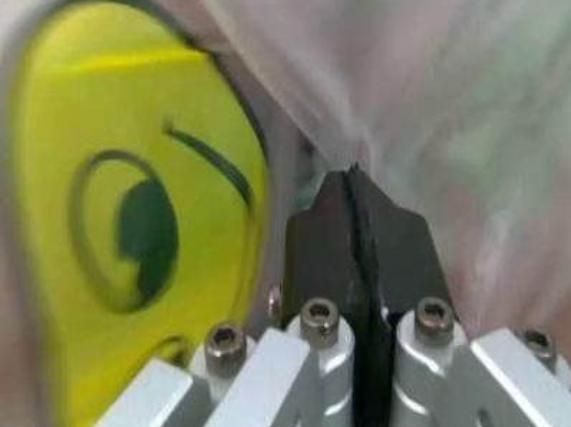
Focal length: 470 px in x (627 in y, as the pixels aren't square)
Say the depth of pixel (365, 192).
A: 211 mm B: 125 mm C: 74 mm D: 358 mm
Answer: B
I want to know how far pixel (393, 222) is from the camera.
A: 165 mm B: 116 mm C: 330 mm D: 233 mm
Answer: B
Say the depth of pixel (379, 240).
A: 76 mm B: 111 mm
Answer: B
Check: pixel (357, 215) nearer than 59 mm to camera?
A: Yes B: No
Answer: B
